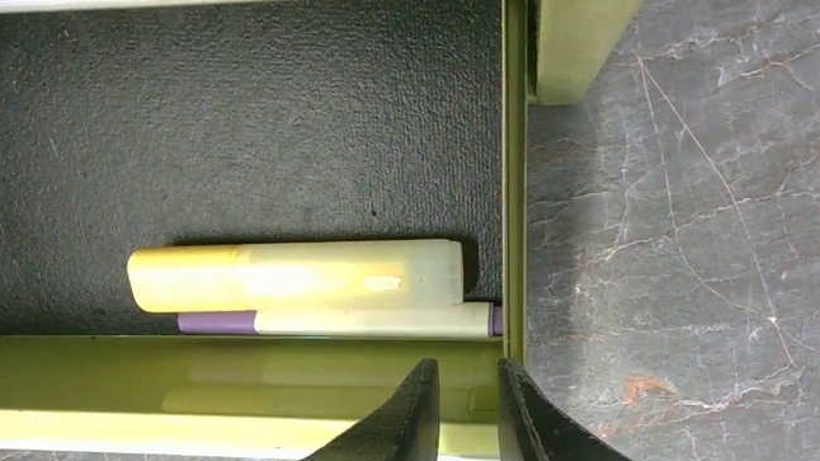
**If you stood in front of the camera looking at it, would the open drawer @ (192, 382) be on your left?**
No.

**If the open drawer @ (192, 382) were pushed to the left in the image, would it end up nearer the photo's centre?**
No.

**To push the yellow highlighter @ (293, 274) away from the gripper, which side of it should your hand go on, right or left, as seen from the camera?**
Right.

